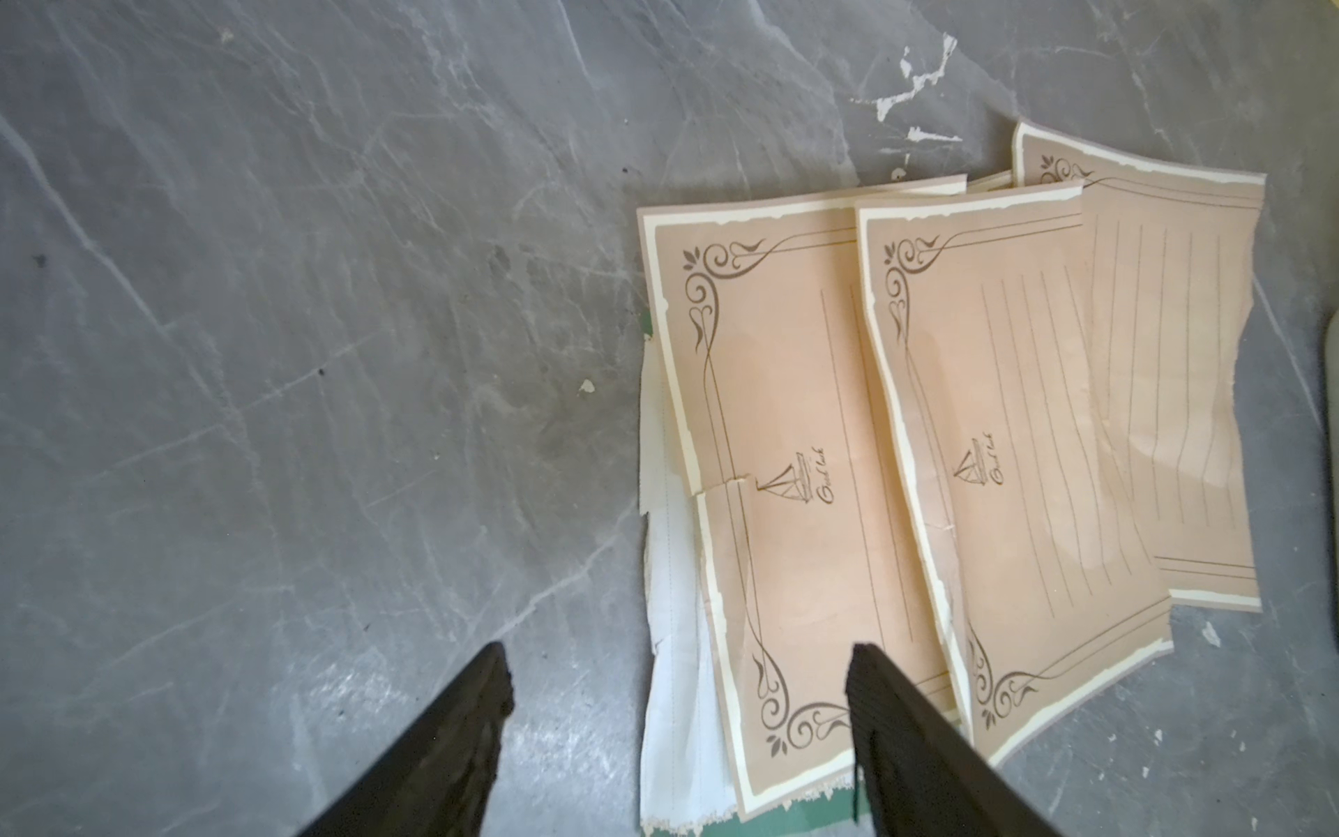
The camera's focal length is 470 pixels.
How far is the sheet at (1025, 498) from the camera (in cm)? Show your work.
Actual size ≈ 18.3 cm
Opposite edges: (960, 197), (1071, 708)
Size in pixels = √((1071 − 960)² + (708 − 197)²) = 523 px
Distance = focal length × actual size / size in pixels = 470 × 18.3 / 523 = 16.4 cm
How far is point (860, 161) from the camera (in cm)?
19.2
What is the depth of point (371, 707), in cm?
13.4
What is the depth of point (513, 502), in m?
0.147
